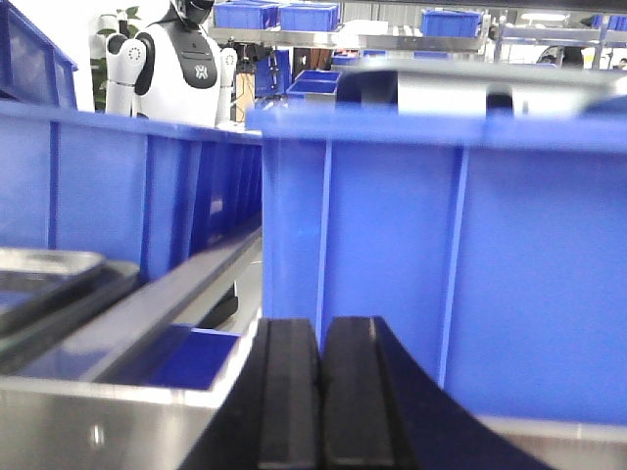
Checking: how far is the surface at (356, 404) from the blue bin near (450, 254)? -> 17.3 centimetres
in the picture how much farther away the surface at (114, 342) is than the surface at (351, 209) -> 5.1 centimetres
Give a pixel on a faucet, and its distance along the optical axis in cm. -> Not in this picture
